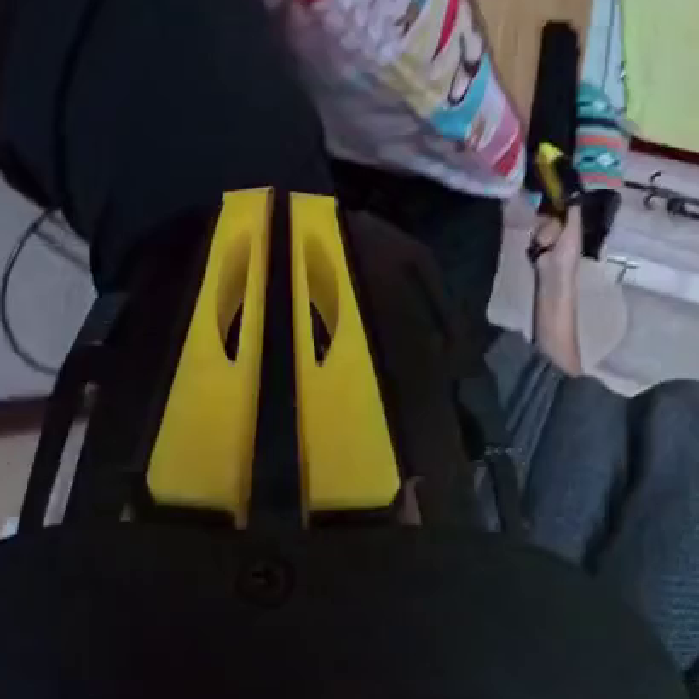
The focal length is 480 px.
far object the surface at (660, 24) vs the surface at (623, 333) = The surface at (623, 333).
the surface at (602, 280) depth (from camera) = 2.35 metres.
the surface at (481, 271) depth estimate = 0.72 metres.
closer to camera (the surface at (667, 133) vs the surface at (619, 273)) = The surface at (667, 133).
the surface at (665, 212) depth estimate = 2.13 metres.
